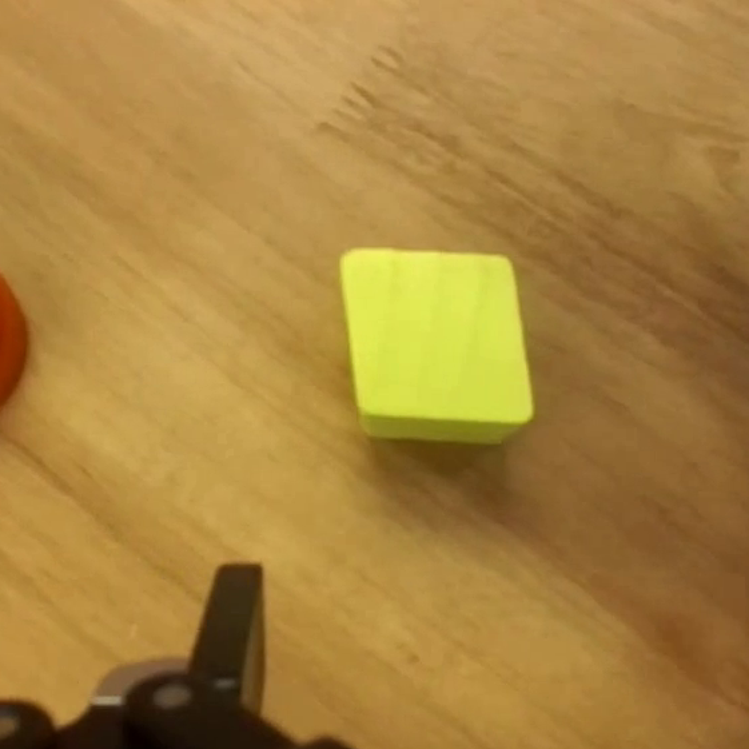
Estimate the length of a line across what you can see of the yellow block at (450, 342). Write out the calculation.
True size: about 2.8 cm
Edges: (352, 355), (523, 333)
Size in pixels = sqrt((523 - 352)^2 + (355 - 333)^2) = 172 px
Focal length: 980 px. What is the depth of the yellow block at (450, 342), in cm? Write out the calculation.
Depth = focal length * true size / size in pixels = 980 * 2.8 / 172 = 16.0 cm
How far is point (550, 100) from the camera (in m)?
0.196
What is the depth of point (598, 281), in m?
0.194
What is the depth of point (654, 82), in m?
0.195
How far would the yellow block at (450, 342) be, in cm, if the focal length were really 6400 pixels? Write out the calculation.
Depth = focal length * true size / size in pixels = 6400 * 2.8 / 172 = 104.2 cm
